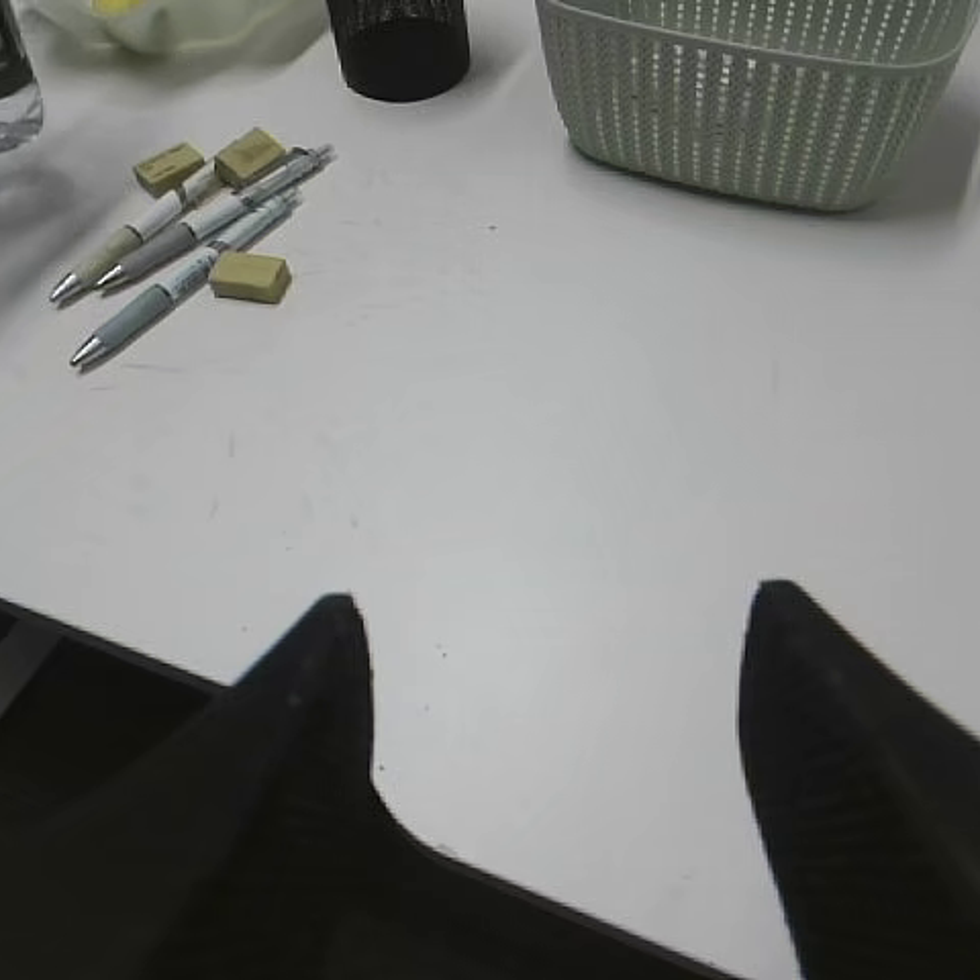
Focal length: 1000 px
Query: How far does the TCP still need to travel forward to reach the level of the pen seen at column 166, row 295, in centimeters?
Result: 37.9 cm.
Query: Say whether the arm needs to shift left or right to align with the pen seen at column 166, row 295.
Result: Left!
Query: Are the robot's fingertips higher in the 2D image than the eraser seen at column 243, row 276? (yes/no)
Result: No.
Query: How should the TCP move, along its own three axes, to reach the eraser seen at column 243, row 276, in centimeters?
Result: It's 14.5 cm to the left, 5.0 cm down and 38.1 cm forward.
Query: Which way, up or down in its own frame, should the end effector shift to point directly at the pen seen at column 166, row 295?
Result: In the gripper's frame, pointing straight at the pen seen at column 166, row 295 requires the gripper to move down.
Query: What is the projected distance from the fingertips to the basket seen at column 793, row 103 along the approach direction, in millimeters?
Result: Roughly 379 mm.
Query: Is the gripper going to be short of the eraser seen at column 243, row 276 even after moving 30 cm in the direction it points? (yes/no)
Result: yes
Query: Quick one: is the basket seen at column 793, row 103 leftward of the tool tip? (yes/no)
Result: no
